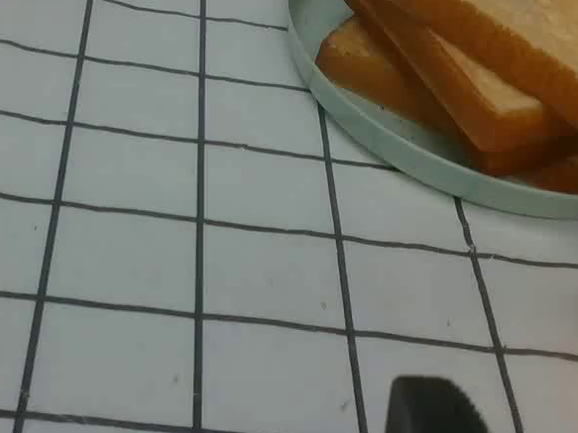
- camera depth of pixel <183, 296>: 27.4 centimeters
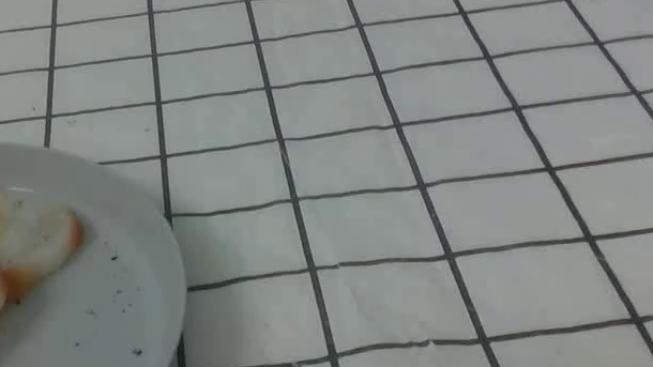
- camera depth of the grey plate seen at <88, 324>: 31.6 centimeters
